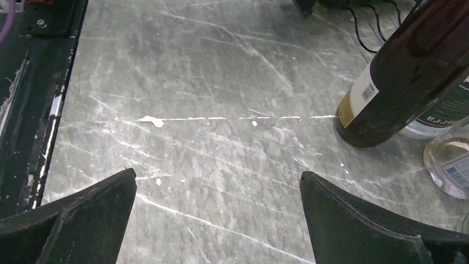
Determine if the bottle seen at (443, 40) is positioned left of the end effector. no
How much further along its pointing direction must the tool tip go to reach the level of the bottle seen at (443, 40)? Roughly 5 inches.
